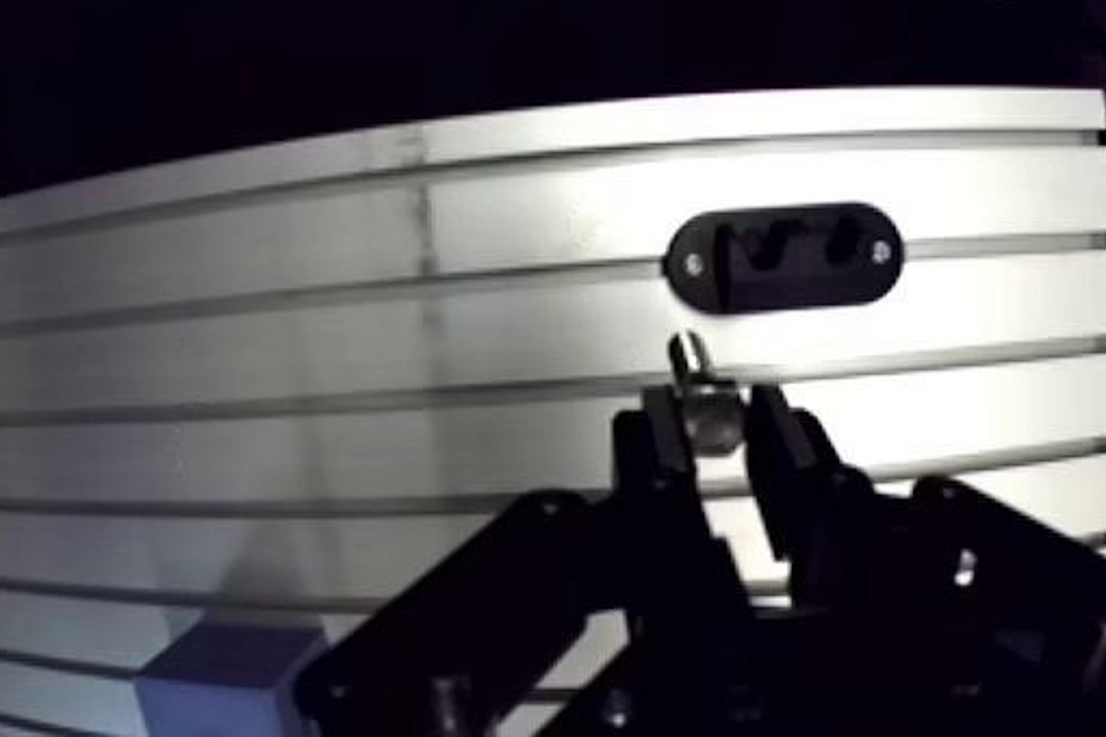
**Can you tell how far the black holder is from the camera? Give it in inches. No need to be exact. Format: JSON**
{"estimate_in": 13}

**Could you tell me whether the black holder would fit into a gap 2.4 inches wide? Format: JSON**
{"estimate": true}

